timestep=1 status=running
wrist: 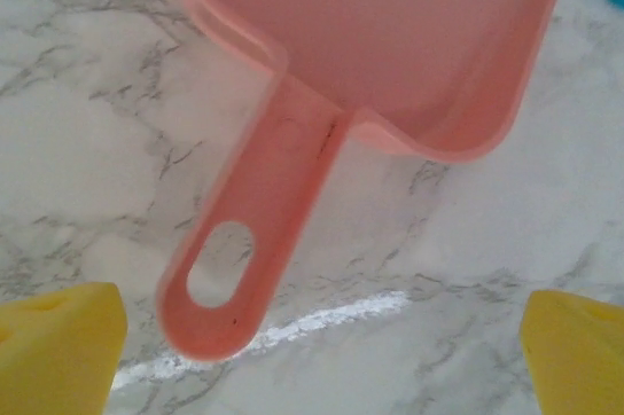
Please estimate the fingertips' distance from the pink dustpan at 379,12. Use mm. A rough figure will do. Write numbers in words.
one hundred twenty-two millimetres
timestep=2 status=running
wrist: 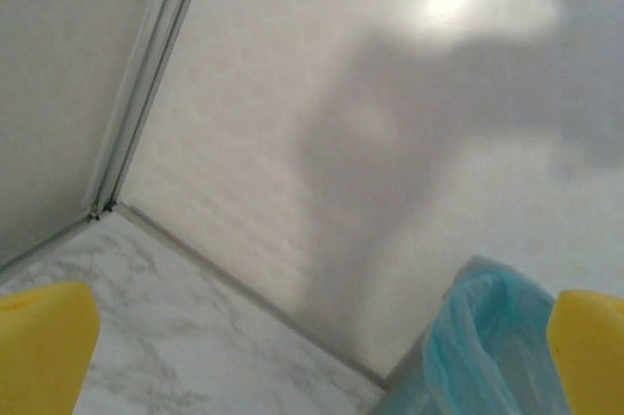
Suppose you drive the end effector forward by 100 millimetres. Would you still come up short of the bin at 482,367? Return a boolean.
true
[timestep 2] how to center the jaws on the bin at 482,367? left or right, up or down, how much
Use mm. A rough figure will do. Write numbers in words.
one hundred forty millimetres to the right, two hundred seventy-six millimetres down
